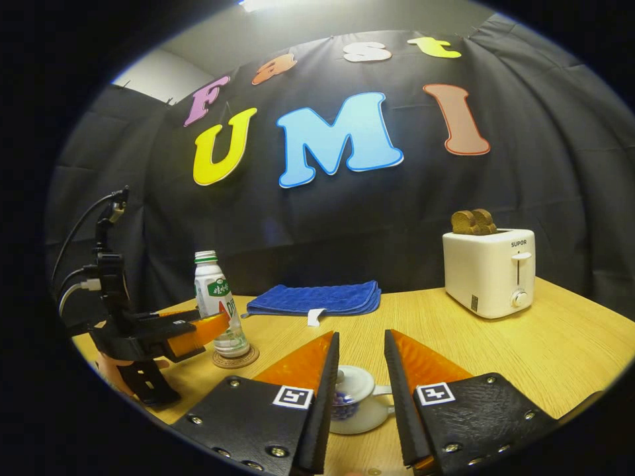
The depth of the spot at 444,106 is 18 inches.
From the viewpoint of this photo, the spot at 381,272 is 22 inches away.
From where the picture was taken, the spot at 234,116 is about 23 inches away.
